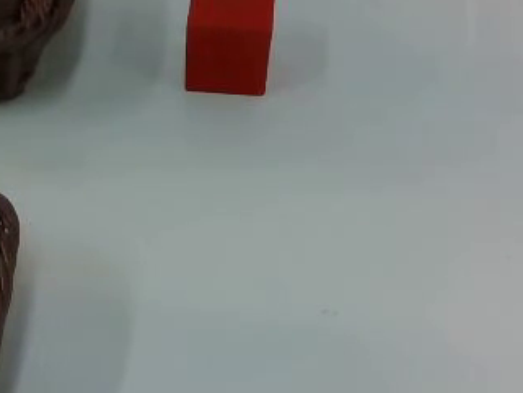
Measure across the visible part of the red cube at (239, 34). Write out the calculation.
Physical size ≈ 4.7 cm
Endpoints: (188, 31), (271, 37)
Size in the image = √((271 - 188)² + (37 - 31)²) = 83 px
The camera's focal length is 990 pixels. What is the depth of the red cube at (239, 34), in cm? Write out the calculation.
Depth = focal length · physical size / size in the image = 990 · 4.7 / 83 = 56.1 cm
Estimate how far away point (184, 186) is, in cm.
54.9
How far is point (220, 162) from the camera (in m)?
0.561
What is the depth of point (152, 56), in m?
0.624
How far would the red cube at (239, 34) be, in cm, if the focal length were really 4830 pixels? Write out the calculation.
Depth = focal length · physical size / size in the image = 4830 · 4.7 / 83 = 273.5 cm
